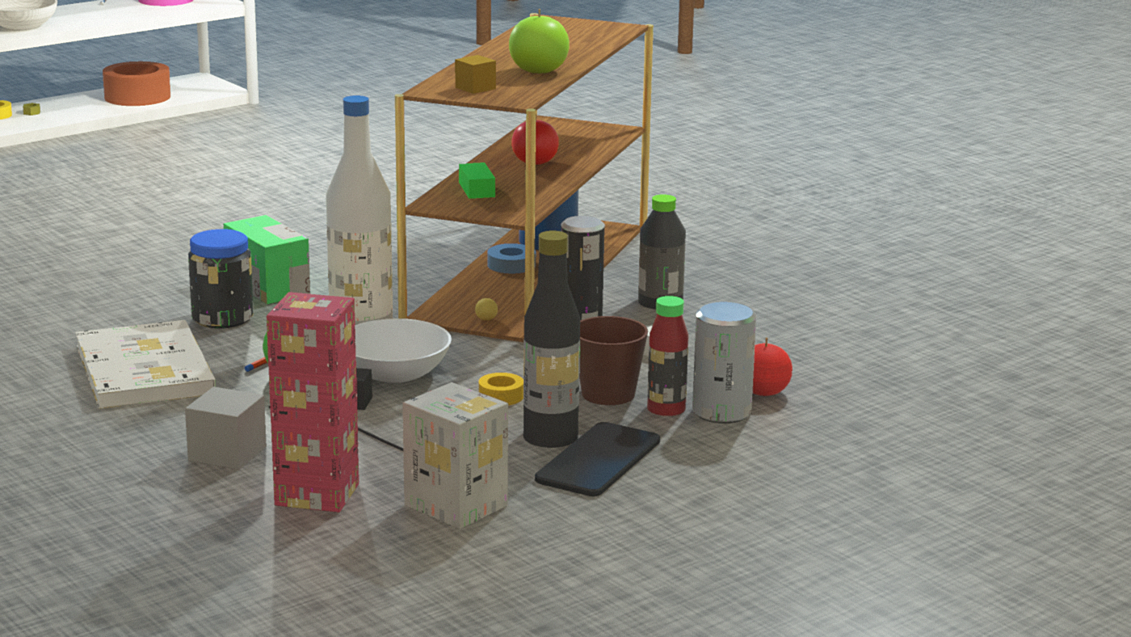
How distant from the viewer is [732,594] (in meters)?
1.912

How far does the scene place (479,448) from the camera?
2.017 meters

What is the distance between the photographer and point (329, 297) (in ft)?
6.694

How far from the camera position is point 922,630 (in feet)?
6.089

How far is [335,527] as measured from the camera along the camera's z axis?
202.6cm

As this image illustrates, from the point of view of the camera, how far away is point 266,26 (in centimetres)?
397.2

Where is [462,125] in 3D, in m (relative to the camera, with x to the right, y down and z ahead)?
(-0.168, -0.315, 3.351)

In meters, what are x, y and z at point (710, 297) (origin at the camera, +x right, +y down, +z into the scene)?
(0.186, -0.026, 2.633)

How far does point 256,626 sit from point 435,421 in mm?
283

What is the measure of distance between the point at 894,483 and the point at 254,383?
0.741 m

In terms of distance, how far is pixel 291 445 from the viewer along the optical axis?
203.9cm

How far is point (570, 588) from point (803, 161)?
4.648ft

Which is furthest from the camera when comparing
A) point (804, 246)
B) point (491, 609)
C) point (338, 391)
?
point (804, 246)

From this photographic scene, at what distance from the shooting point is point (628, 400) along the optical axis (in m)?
2.319

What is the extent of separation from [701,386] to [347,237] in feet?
1.505

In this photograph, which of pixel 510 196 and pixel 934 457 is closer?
pixel 934 457

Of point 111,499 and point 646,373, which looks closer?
point 111,499
